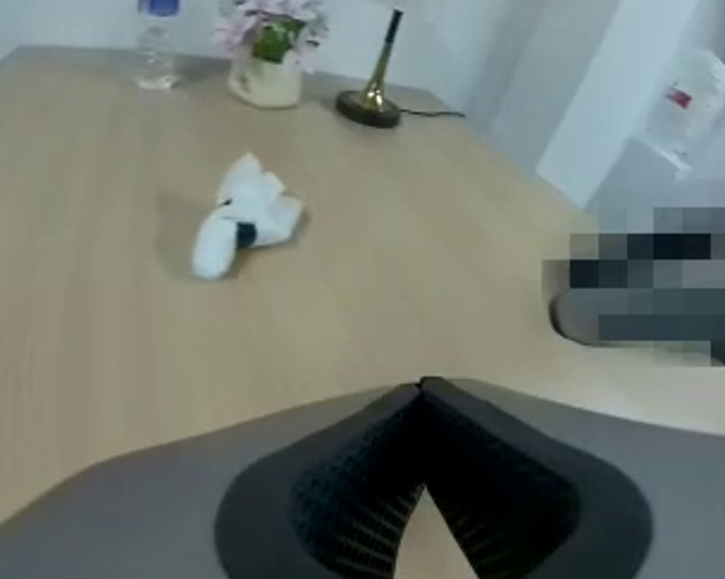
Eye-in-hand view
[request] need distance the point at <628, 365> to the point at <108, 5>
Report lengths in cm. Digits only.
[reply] 98
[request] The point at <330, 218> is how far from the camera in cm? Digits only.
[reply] 38
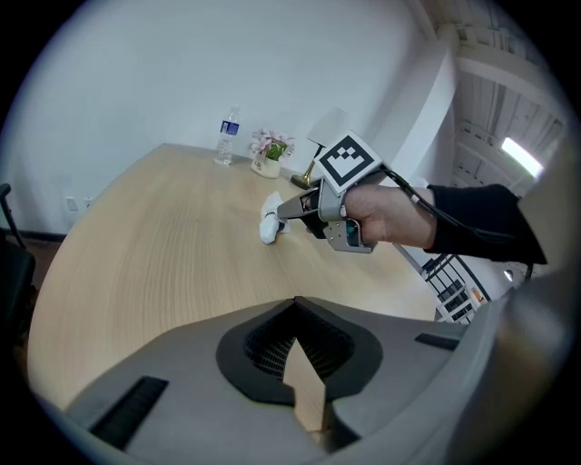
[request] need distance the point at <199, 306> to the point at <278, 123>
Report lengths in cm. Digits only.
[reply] 81
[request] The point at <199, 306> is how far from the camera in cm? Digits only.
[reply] 12
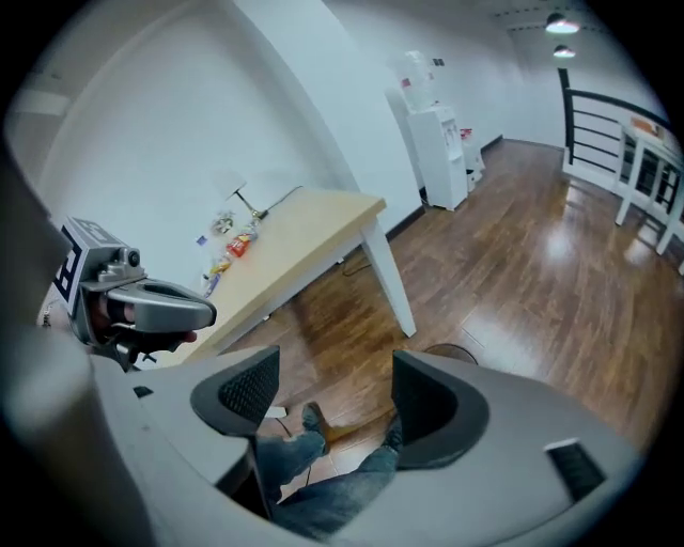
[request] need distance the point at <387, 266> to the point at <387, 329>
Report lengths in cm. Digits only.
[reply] 59
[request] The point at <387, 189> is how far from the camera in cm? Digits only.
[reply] 110
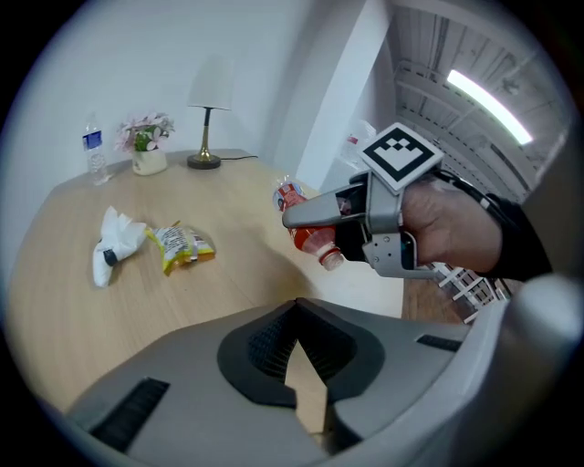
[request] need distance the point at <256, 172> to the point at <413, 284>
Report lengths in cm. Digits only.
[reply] 228
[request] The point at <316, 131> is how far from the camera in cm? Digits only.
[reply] 80
